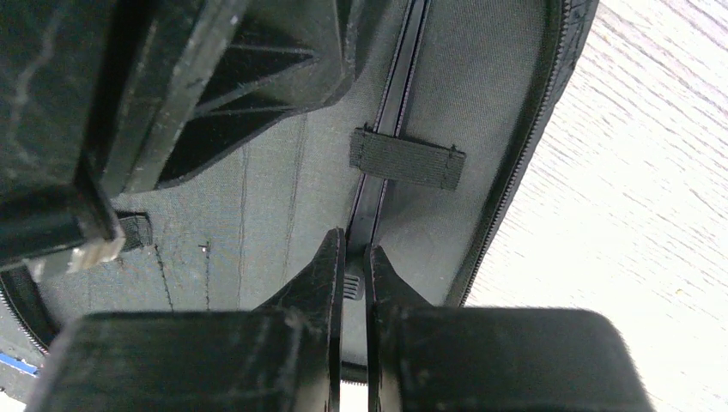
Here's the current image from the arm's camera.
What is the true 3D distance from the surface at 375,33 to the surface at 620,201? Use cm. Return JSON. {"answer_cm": 11.7}
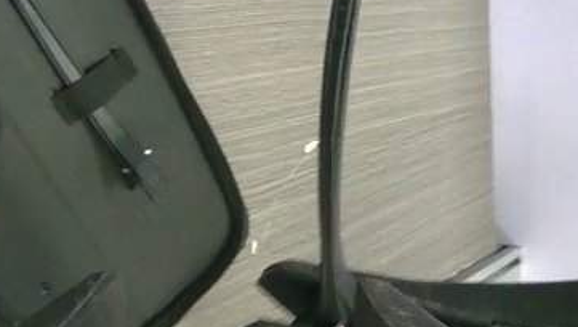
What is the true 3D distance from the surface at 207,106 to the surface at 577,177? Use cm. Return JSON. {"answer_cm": 43.2}
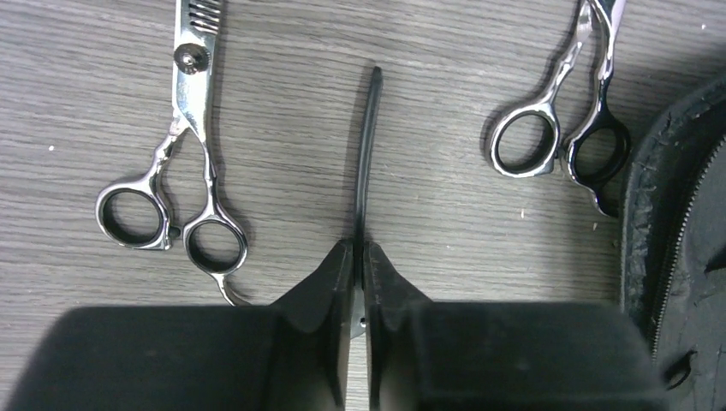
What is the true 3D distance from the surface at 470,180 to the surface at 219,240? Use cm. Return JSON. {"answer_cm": 10.1}
